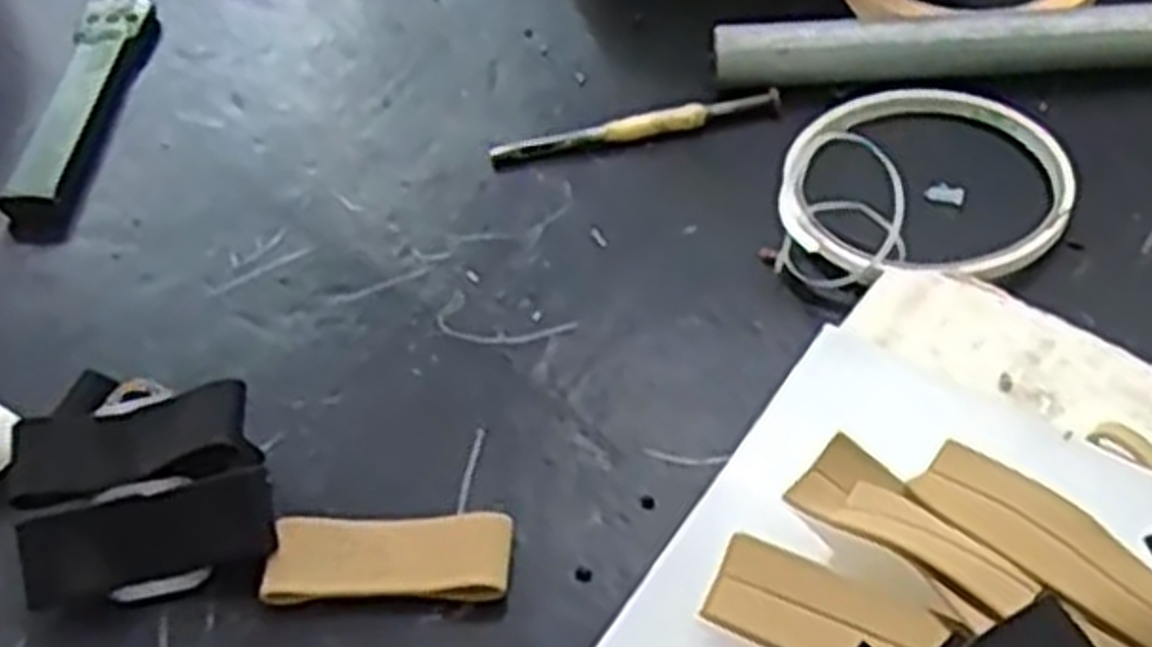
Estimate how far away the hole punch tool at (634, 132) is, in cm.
42.4
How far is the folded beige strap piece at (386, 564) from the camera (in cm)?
32.4
